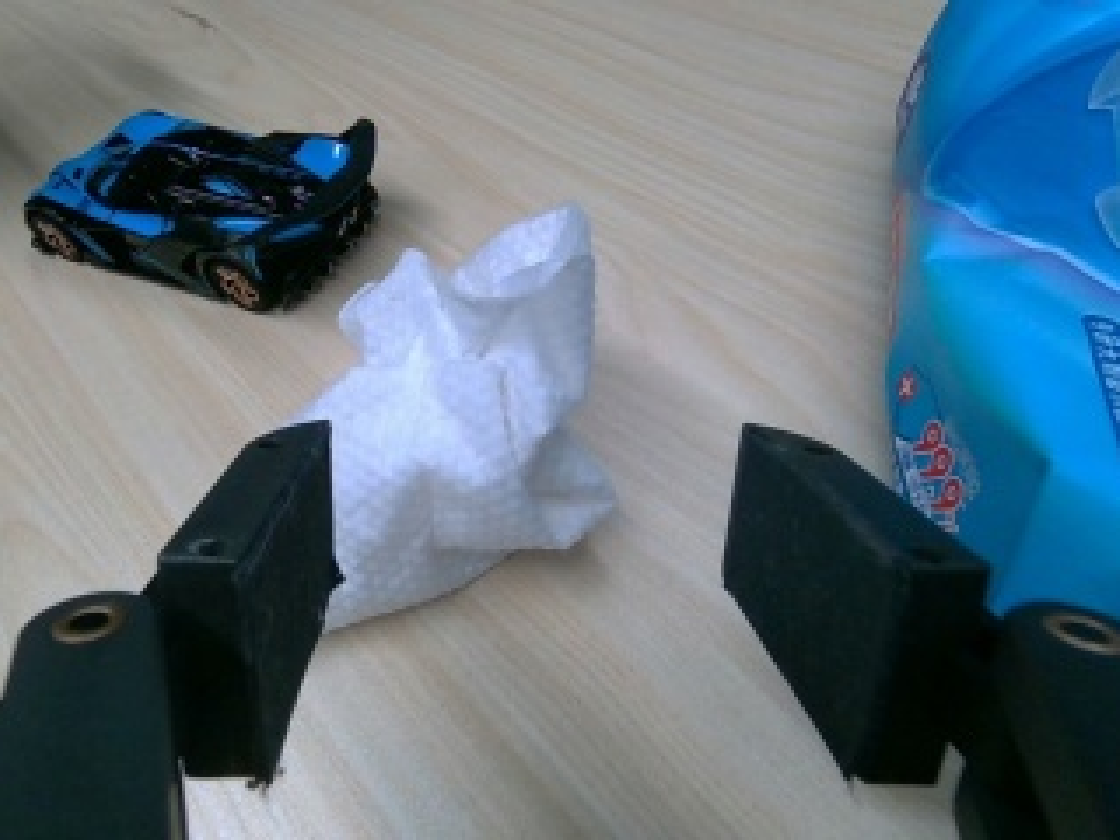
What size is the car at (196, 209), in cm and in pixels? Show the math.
Real size ≈ 12.9 cm
Edge pixels: (26, 201), (372, 218)
Size in pixels = sqrt((372 - 26)^2 + (218 - 201)^2) = 346 px
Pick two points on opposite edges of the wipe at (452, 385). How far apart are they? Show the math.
Real size ≈ 7.1 cm
Edge pixels: (436, 267), (479, 576)
Size in pixels = sqrt((479 - 436)^2 + (576 - 267)^2) = 312 px
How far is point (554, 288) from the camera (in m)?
0.144
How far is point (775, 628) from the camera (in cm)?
9.0
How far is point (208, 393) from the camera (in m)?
0.234
